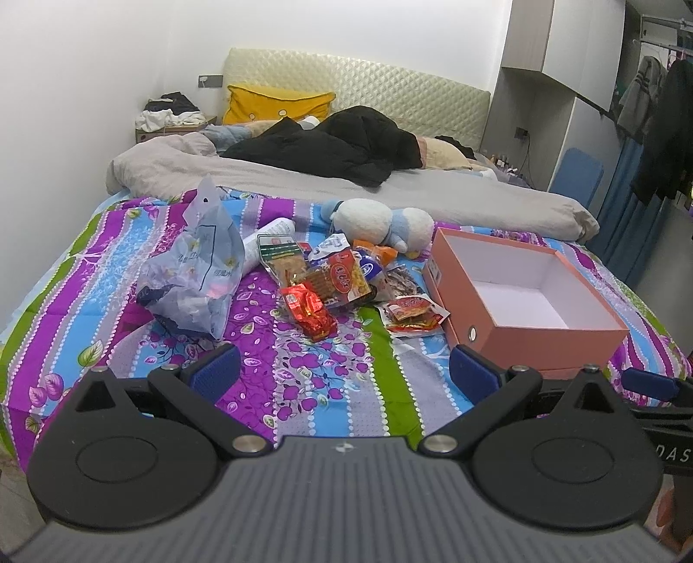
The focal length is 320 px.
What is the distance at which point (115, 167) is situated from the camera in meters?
0.809

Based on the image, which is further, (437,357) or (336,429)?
(437,357)

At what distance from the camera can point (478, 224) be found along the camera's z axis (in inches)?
35.95

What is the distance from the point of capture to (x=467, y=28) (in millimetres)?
1696

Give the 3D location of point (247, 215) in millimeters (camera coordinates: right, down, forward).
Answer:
(-227, -129, 716)

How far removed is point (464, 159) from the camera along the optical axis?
1.417 metres

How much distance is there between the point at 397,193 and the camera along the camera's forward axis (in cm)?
96.7

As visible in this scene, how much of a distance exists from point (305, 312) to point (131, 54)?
176.9cm

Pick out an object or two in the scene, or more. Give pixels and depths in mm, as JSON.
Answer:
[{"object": "crumpled pale blue plastic bag", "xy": [194, 276], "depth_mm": 492}, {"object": "grey duvet", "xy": [303, 177], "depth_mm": 933}, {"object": "shiny red packet", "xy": [309, 309], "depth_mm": 513}, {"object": "flat red packet", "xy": [411, 314], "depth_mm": 542}, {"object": "white tube", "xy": [253, 250], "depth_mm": 595}, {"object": "open empty pink box", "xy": [537, 334], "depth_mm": 397}]

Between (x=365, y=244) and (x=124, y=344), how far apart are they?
0.490 metres

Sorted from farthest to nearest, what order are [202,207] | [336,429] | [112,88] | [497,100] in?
[497,100], [112,88], [202,207], [336,429]

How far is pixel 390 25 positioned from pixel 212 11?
119.8cm

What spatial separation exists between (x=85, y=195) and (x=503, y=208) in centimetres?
175.8

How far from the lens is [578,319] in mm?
571

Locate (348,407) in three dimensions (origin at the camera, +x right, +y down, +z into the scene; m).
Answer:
(0.002, 0.173, 0.385)

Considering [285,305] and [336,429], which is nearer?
[336,429]

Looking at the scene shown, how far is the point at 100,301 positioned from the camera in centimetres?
44.4

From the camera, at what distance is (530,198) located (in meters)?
1.131
